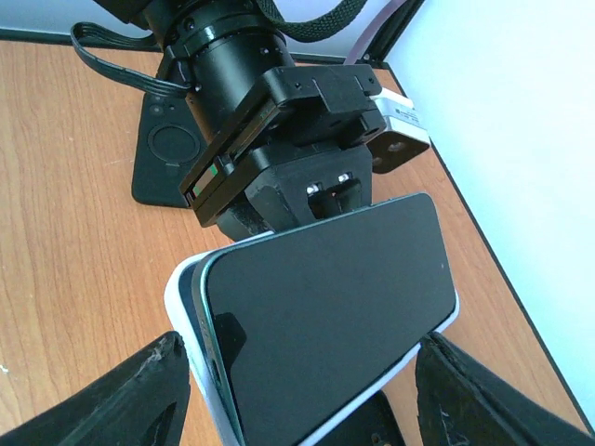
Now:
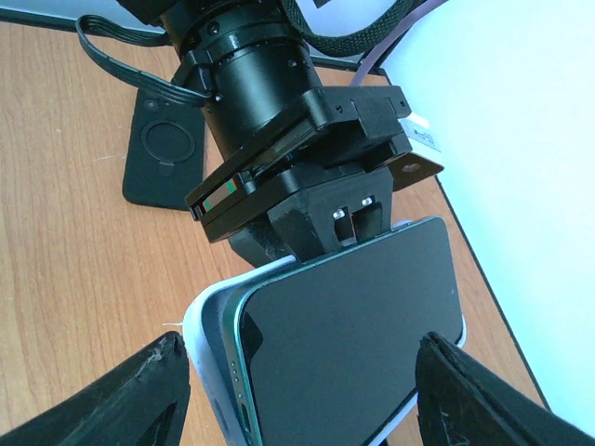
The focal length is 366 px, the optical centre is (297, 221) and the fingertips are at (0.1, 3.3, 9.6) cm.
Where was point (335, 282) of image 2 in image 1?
[308, 252]
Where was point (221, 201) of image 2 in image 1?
[207, 185]
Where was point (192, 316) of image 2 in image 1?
[171, 291]
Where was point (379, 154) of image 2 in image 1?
[353, 131]
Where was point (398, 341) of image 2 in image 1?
[381, 311]
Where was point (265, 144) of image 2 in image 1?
[237, 126]
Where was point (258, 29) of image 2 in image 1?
[230, 20]
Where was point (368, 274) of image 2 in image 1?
[345, 245]
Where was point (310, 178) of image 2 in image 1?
[280, 155]
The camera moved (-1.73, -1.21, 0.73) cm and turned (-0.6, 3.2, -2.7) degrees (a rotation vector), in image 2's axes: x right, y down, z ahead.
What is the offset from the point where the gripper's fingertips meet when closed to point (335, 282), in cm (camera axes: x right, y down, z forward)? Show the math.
Same point in image 1: (308, 252)
Lens distortion: small
Corrected for the turn = (308, 252) rotated by (0.6, -3.2, 2.7) degrees = (286, 248)
Parallax in x = 286 - 335 = -49 px
Pixels from centre = 286 - 297 = -11 px
Depth = (focal length * move right - pixels from centre * move ahead) / parallax = (366 * (-1.73) - (-11) * 0.73) / (-49) = (-633.18 - (-8.03)) / (-49) = -625.15 / (-49) = 12.8 cm
Right of the camera = (x - centre x) * depth / focal length = (335 - 297) * 12.8 / 366 = 1.3 cm
Down from the camera = (y - centre y) * depth / focal length = (282 - 221) * 12.8 / 366 = 2.1 cm
Offset = (right, down, depth) - fingertips = (1.3, 2.1, 12.8) - (0.1, 3.3, 9.6) = (1.2, -1.2, 3.2) cm
Between the fingers? no
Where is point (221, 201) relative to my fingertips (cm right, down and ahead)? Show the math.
Same point in image 1: (207, 185)
Lens distortion: small
Corrected for the turn = (207, 185) rotated by (0.6, -3.2, 2.7) degrees = (187, 176)
Parallax in x = 187 - 221 = -34 px
Pixels from centre = 187 - 297 = -110 px
Depth = (focal length * move right - pixels from centre * move ahead) / parallax = (366 * (-1.73) - (-110) * 0.73) / (-34) = (-633.18 - (-80.3)) / (-34) = -552.88 / (-34) = 16.3 cm
Right of the camera = (x - centre x) * depth / focal length = (221 - 297) * 16.3 / 366 = -3.4 cm
Down from the camera = (y - centre y) * depth / focal length = (201 - 221) * 16.3 / 366 = -0.9 cm
Offset = (right, down, depth) - fingertips = (-3.4, -0.9, 16.3) - (0.1, 3.3, 9.6) = (-3.5, -4.2, 6.7) cm
Between the fingers? no
